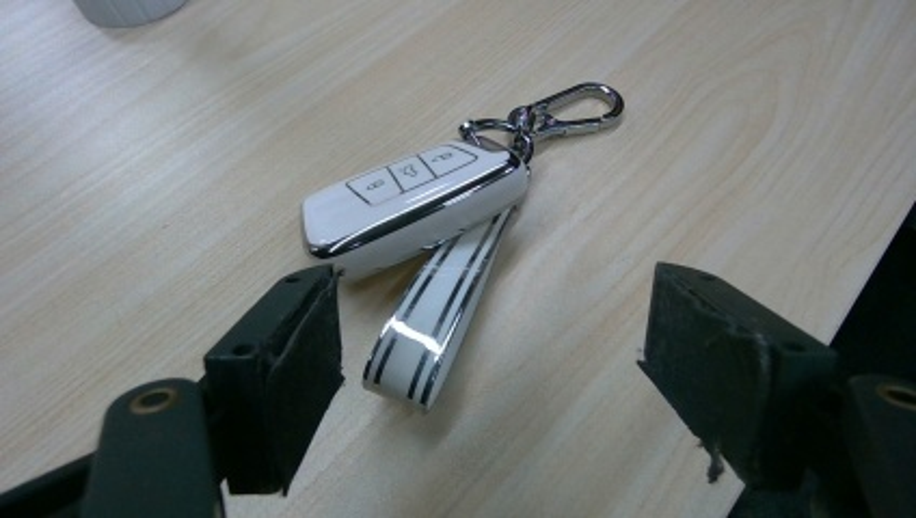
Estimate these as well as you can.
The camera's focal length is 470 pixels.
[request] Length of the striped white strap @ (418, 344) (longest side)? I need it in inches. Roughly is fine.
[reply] 2 in
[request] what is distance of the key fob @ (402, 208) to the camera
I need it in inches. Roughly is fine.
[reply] 5 in
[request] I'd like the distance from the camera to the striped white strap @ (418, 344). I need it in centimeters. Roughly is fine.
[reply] 11 cm
